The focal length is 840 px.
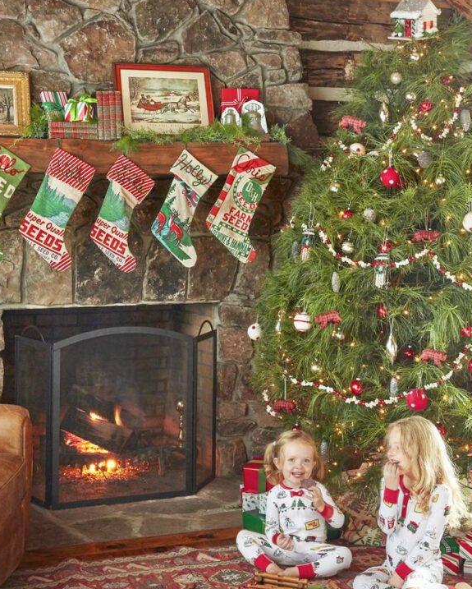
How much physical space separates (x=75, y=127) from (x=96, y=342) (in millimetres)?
1033

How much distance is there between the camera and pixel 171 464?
4149 millimetres

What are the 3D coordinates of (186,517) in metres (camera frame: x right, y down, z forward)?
(-0.22, 0.98, 3.72)

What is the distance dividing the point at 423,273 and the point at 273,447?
0.93 meters

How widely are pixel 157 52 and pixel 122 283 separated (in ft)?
3.66

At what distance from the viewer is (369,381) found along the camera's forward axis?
3309mm

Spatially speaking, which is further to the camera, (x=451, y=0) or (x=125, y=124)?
(x=451, y=0)

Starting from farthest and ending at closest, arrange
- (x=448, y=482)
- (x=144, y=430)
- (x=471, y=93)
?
1. (x=144, y=430)
2. (x=471, y=93)
3. (x=448, y=482)

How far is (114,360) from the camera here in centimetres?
408

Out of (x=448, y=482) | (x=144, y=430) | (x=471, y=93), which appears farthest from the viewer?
(x=144, y=430)

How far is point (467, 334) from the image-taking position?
3188 mm

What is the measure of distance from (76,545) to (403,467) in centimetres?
139

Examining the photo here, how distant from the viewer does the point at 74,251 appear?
12.7 ft

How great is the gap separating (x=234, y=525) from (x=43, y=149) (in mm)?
1796

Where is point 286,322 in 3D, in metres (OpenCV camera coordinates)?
(0.21, 0.12, 3.59)

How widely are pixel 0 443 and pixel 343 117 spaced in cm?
193

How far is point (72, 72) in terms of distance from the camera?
3.77m

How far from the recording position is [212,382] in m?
4.25

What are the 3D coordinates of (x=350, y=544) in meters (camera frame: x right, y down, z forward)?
(0.46, 1.01, 3.44)

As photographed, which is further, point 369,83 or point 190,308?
point 190,308

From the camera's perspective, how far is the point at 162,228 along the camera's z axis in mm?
3640

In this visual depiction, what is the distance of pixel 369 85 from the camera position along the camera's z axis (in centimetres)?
358
